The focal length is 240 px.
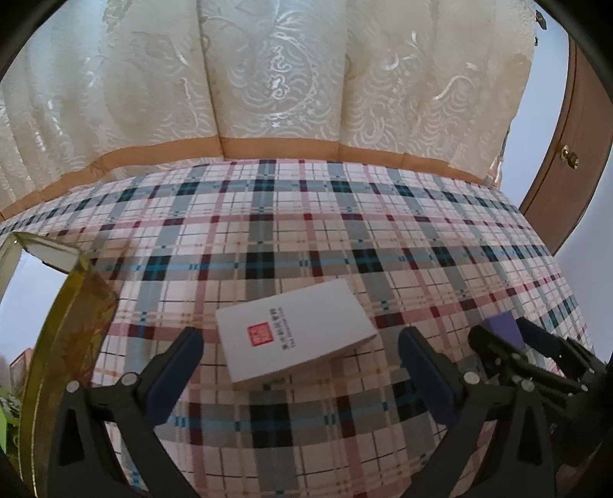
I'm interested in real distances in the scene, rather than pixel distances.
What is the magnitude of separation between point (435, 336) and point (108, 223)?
318mm

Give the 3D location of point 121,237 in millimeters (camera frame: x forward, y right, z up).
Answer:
(176, -171, 24)

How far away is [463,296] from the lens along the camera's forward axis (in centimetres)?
16.5

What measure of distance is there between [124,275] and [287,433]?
0.164 metres

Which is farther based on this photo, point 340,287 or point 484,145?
point 484,145

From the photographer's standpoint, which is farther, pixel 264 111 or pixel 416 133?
pixel 416 133

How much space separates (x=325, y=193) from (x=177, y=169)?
18.8 cm

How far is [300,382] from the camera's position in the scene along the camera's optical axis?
0.119m

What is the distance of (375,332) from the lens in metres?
0.116

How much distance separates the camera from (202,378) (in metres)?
0.113

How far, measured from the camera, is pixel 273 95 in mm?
214

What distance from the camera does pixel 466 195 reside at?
28.9 centimetres

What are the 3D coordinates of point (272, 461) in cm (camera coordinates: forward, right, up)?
(8.7, -1.4, -10.3)

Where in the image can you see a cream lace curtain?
(268, 84)

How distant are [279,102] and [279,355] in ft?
0.835

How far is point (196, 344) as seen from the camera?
93 millimetres

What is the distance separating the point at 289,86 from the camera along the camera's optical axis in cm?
20.5

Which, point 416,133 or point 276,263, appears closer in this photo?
point 276,263
